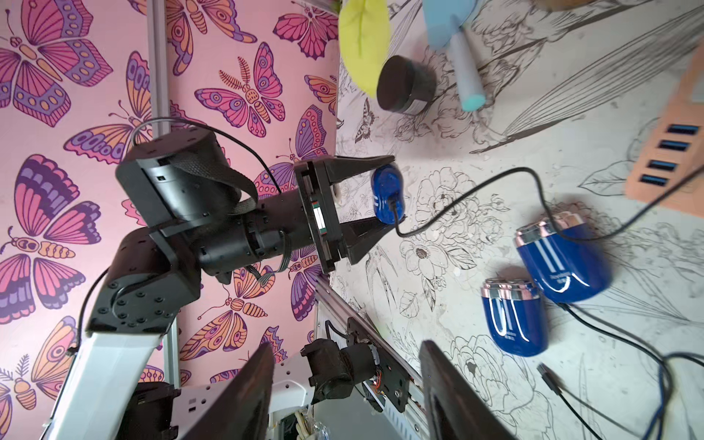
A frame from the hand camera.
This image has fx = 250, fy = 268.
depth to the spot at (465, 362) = 33.3 cm.
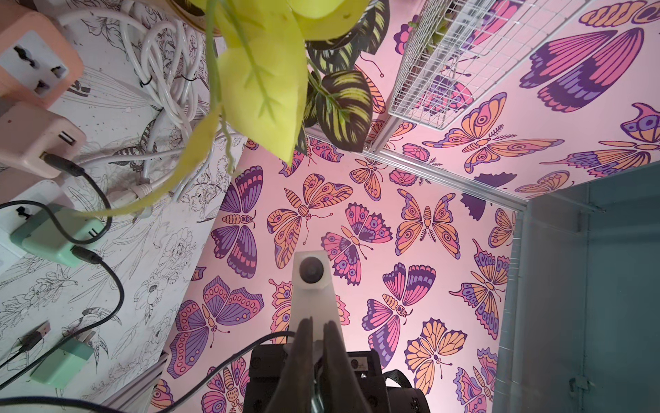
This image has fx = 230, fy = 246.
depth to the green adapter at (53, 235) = 20.0 cm.
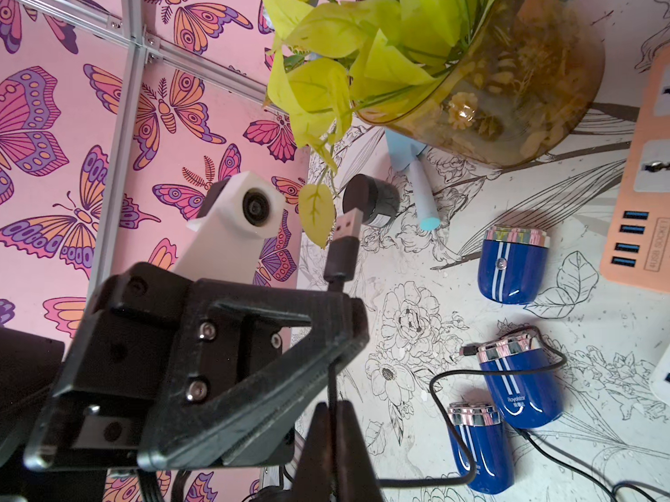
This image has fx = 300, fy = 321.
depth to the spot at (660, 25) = 23.4 cm.
